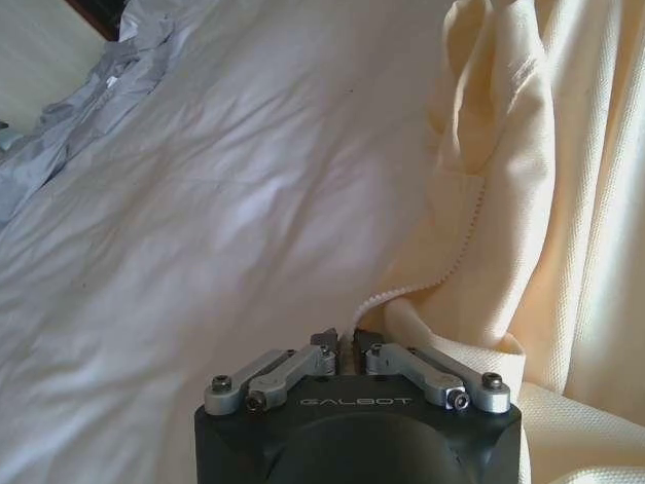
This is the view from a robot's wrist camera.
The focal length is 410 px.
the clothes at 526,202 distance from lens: 19 cm
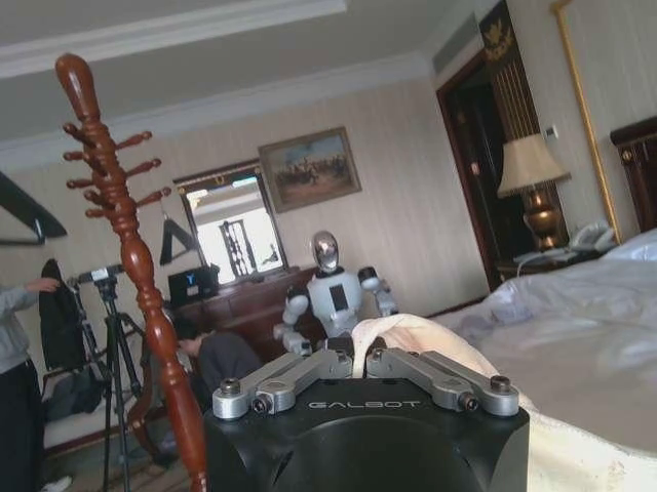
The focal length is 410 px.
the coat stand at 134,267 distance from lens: 116 cm
